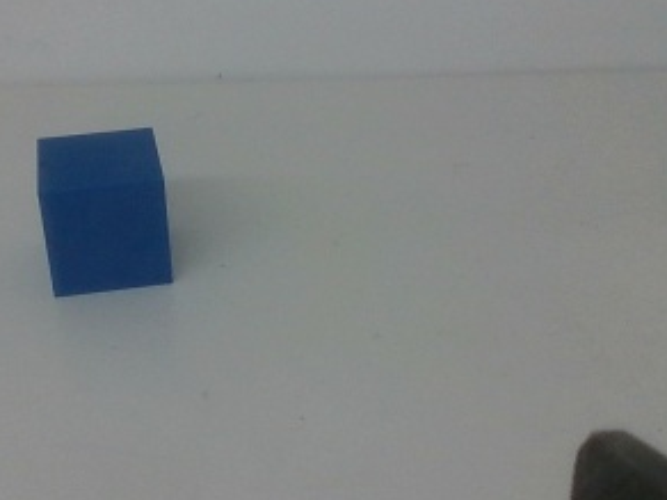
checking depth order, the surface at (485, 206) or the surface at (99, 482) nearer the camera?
The surface at (99, 482)
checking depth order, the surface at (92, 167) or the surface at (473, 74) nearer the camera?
The surface at (92, 167)
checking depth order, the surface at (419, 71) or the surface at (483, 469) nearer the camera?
The surface at (483, 469)
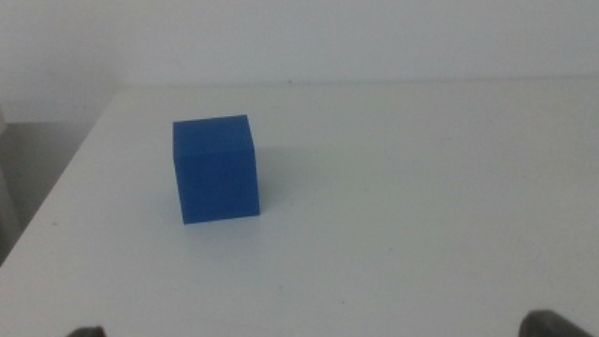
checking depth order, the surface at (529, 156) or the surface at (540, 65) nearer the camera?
The surface at (529, 156)
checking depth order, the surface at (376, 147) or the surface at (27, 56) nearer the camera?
The surface at (376, 147)
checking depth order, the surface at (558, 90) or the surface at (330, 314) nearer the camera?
The surface at (330, 314)
